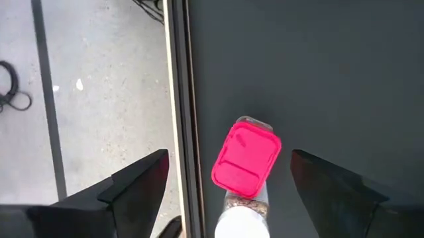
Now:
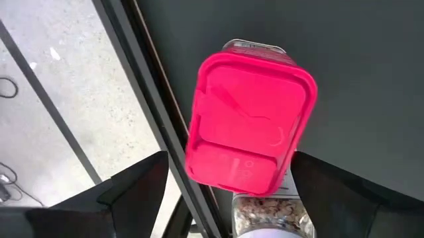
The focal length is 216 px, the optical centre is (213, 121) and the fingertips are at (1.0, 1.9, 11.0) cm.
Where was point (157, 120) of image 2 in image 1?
[184, 147]
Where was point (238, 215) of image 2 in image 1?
[227, 203]
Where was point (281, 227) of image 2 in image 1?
[252, 209]
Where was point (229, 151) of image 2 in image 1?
[237, 168]
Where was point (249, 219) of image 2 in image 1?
[232, 206]
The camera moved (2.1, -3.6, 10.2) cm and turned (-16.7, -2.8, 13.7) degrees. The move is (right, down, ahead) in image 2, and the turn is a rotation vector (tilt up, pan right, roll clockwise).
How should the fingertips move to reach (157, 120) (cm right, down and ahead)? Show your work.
Match in image 1: (184, 147)
Lens distortion: small
Without the rotation = (184, 147) rotated by (16.7, 2.8, -13.7) degrees = (194, 89)
Shift in x = 194 - 157 = 37 px
Pixels from centre = 194 - 213 = -19 px
Depth = (focal length · move right - pixels from centre · move ahead) / shift = (216 · 2.1 - (-19) · 10.2) / 37 = (453.6 - (-193.8)) / 37 = 647.4 / 37 = 17.5 cm
Right of the camera = (x - centre x) · depth / focal length = (157 - 213) · 17.5 / 216 = -4.5 cm
Down from the camera = (y - centre y) · depth / focal length = (120 - 121) · 17.5 / 216 = -0.1 cm
From the fingertips = (right, down, depth) - fingertips = (-4.5, -0.1, 17.5) - (1.0, 1.9, 11.0) = (-5.5, -2.0, 6.5) cm
Is that point where the fingertips would close? no
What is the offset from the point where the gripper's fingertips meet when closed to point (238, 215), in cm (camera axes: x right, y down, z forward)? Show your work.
Match in image 1: (227, 203)
Lens distortion: small
Without the rotation = (227, 203) rotated by (16.7, 2.8, -13.7) degrees = (247, 131)
Shift in y = 131 - 215 = -84 px
Pixels from centre = 131 - 121 = 10 px
Depth = (focal length · move down - pixels from centre · move ahead) / shift = (216 · (-3.6) - 10 · 10.2) / (-84) = (-777.6 - 102) / (-84) = -879.6 / (-84) = 10.5 cm
Right of the camera = (x - centre x) · depth / focal length = (238 - 213) · 10.5 / 216 = 1.2 cm
Down from the camera = (y - centre y) · depth / focal length = (215 - 121) · 10.5 / 216 = 4.6 cm
From the fingertips = (right, down, depth) - fingertips = (1.2, 4.6, 10.5) - (1.0, 1.9, 11.0) = (0.2, 2.7, -0.5) cm
Is that point where the fingertips would close? no
